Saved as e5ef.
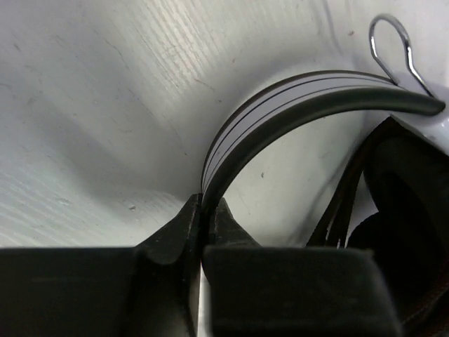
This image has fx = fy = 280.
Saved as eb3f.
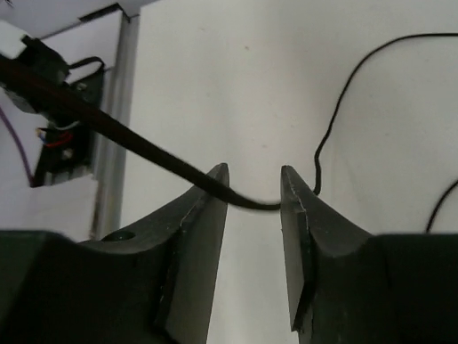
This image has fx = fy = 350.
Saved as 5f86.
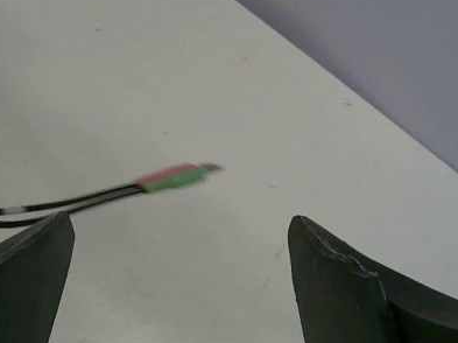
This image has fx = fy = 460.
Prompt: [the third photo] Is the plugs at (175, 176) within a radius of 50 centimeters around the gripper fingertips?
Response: Yes.

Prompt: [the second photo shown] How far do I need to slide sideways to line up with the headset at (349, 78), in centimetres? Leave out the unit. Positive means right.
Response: 11.4

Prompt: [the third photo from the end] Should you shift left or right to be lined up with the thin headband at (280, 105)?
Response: right

